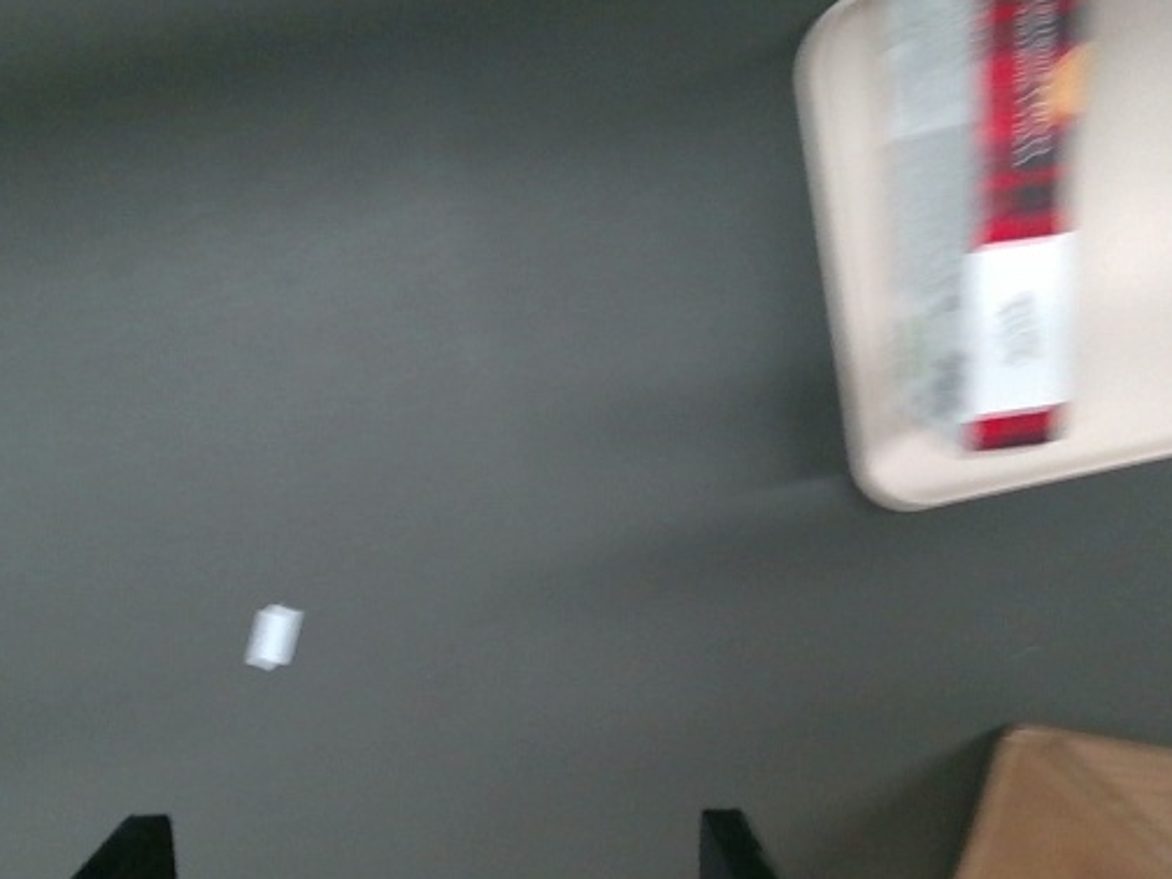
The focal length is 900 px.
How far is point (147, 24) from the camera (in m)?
0.46
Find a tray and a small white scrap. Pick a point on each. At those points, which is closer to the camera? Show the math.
Tray: pixel (845, 263), depth ≈ 47.4 cm
Small white scrap: pixel (275, 633), depth ≈ 55.0 cm
Comparison: 47.4 < 55.0
Answer: tray
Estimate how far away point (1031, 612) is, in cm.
52.3
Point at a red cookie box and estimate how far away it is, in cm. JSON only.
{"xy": [1024, 191], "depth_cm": 36.6}
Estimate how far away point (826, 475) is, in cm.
50.8
